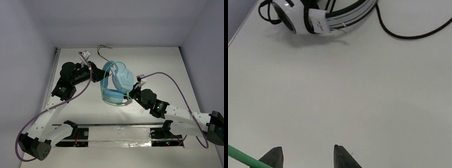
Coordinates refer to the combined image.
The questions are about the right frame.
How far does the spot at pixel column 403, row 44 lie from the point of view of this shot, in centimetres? roughly 41.2 centimetres
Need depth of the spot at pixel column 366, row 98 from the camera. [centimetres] roughly 39.0 centimetres
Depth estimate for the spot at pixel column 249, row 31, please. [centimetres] roughly 63.1 centimetres
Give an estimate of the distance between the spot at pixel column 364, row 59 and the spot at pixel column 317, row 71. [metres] roughly 0.083 metres
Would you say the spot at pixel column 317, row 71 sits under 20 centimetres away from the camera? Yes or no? no
